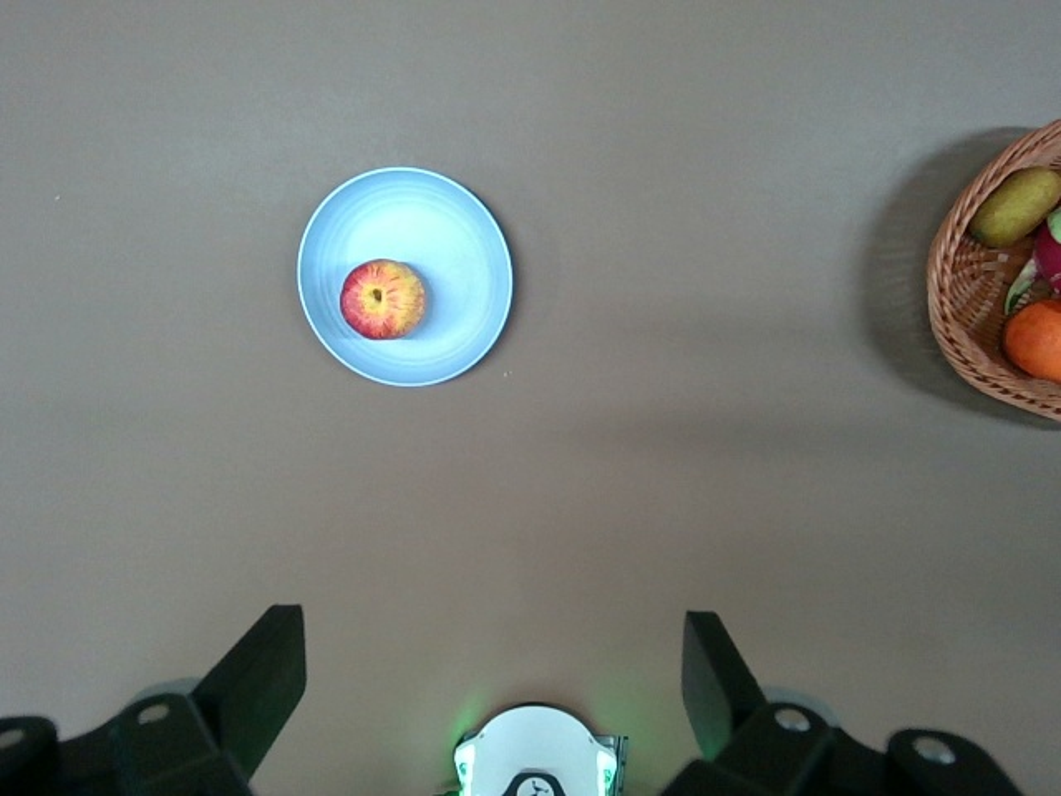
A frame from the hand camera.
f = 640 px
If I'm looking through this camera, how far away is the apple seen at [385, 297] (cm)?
55.6 cm
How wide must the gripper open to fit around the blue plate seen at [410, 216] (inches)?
7.8 in
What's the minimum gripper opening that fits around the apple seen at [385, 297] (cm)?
7.3 cm
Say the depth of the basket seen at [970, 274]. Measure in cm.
57.8 cm
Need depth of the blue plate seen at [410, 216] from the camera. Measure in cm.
59.5 cm
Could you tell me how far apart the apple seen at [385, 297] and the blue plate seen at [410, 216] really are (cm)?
9.2 cm
